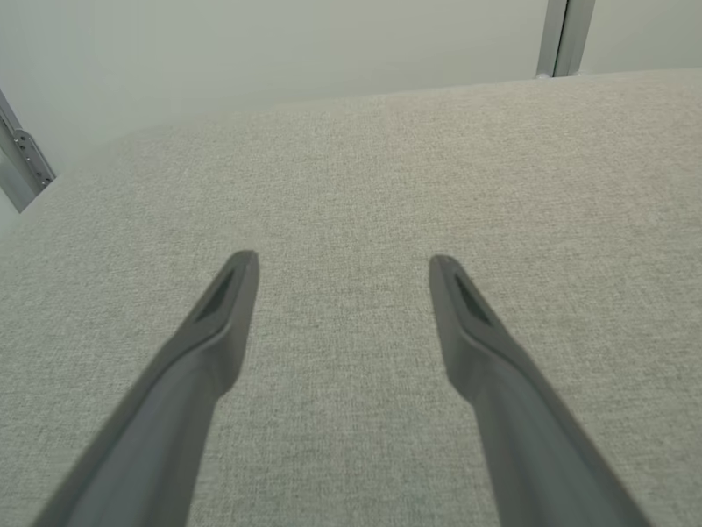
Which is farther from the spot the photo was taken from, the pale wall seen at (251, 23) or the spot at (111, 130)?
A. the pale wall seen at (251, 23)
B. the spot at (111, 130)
B. the spot at (111, 130)
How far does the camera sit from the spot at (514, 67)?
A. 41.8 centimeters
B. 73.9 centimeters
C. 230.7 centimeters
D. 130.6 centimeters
B. 73.9 centimeters
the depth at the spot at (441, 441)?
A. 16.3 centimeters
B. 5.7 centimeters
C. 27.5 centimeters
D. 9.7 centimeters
A. 16.3 centimeters
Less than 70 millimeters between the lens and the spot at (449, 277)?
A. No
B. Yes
A. No
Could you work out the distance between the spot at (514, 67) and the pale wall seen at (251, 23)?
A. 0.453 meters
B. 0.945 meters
A. 0.453 meters
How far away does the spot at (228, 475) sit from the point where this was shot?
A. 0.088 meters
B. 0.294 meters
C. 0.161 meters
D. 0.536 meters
C. 0.161 meters
